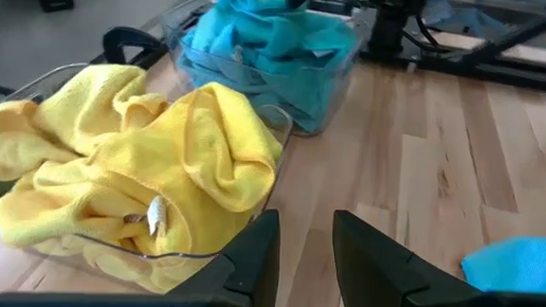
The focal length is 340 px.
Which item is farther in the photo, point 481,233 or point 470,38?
point 470,38

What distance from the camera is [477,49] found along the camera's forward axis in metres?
0.572

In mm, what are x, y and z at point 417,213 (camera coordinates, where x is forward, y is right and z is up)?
(370, 159, -66)

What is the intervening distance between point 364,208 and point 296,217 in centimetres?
7.7

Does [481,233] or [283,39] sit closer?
[481,233]

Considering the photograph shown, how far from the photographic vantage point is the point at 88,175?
243mm

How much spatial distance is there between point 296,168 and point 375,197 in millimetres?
97

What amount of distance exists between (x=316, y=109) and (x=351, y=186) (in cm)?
10.7

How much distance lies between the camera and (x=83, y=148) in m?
0.293

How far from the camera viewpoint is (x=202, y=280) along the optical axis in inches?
2.44

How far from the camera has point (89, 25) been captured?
9.070 feet

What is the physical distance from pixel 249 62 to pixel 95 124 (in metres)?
0.197

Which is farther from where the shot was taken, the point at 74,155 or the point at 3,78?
the point at 3,78

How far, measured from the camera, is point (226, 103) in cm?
29.5

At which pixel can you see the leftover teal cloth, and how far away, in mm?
(530, 266), 297 mm

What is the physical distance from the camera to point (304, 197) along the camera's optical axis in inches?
15.02

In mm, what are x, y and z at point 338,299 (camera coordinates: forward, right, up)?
(296, 57, -129)

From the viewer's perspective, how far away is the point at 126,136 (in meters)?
0.232
